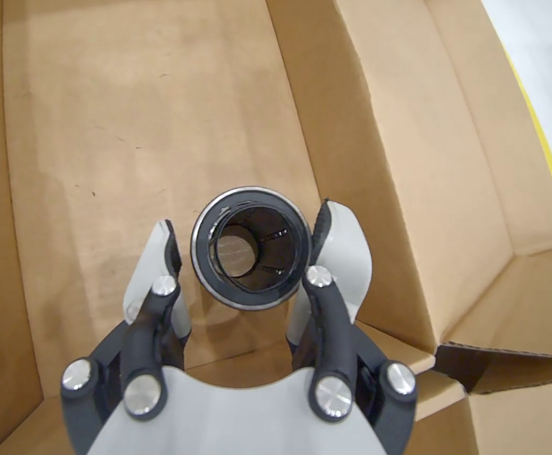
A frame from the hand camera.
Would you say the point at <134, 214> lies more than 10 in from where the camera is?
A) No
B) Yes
A
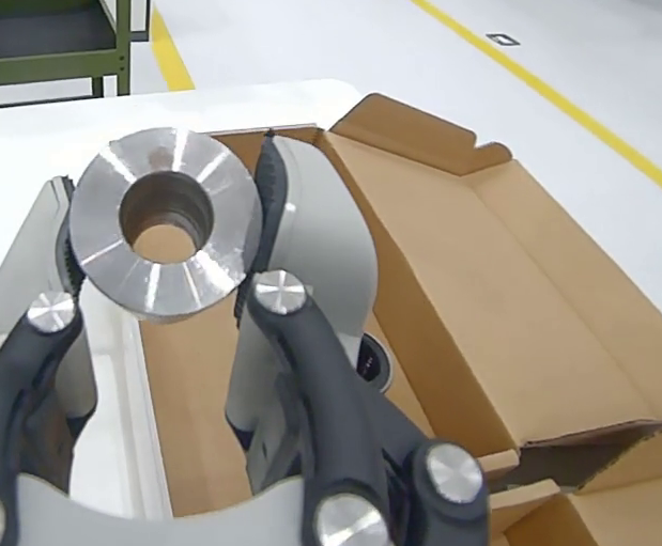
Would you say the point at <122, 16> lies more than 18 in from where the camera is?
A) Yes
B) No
A
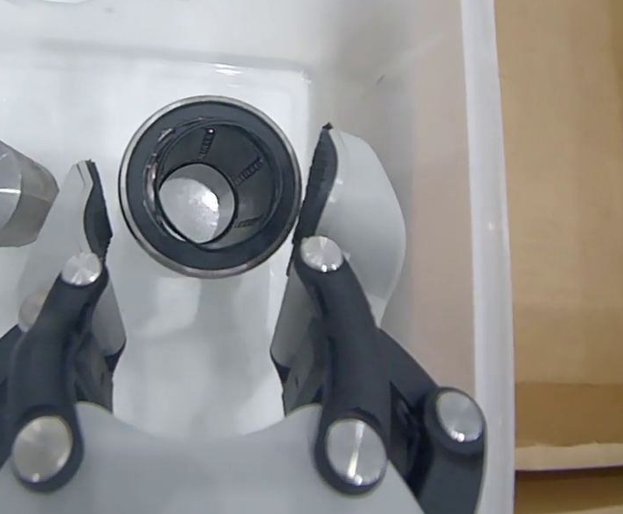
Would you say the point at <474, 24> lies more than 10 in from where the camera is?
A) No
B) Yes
A
